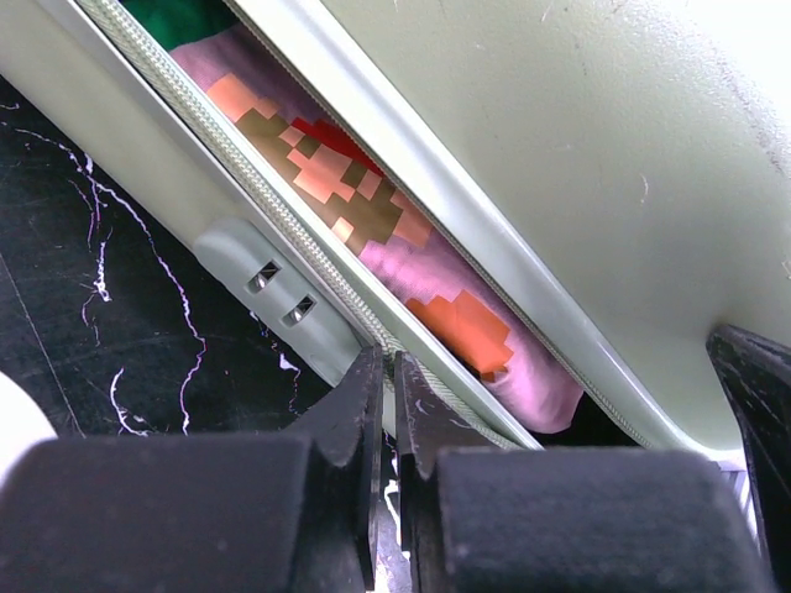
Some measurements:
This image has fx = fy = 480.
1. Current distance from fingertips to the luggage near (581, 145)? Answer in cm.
8.2 cm
